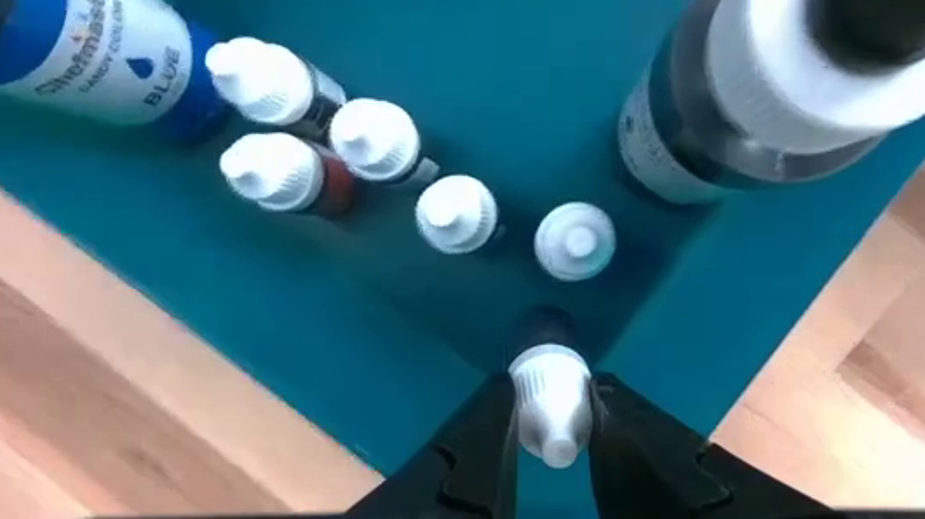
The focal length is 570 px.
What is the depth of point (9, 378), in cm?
18.1
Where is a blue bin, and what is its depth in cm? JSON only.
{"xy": [284, 331], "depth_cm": 12.9}
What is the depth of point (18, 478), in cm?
18.4
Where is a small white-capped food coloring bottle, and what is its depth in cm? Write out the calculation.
Position in the image: (549, 401)
Edge pixels: (516, 387), (589, 387)
Size in pixels = 589 − 516 = 73 px
Actual size ≈ 1.3 cm
Depth = focal length × actual size / size in pixels = 570 × 1.3 / 73 = 10.2 cm
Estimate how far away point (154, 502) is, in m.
0.180
